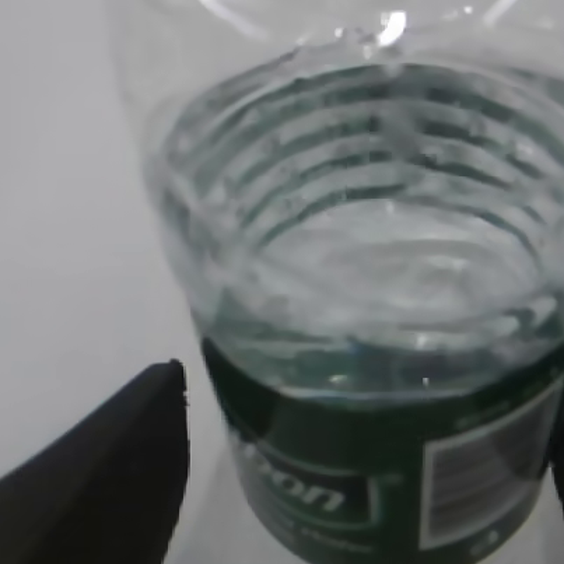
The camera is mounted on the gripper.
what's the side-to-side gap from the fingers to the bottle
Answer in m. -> Right by 0.012 m.
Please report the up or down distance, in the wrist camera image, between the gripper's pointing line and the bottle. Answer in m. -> Up by 0.009 m.
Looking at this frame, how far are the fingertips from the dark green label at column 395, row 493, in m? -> 0.034 m.
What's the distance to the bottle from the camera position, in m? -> 0.247 m.
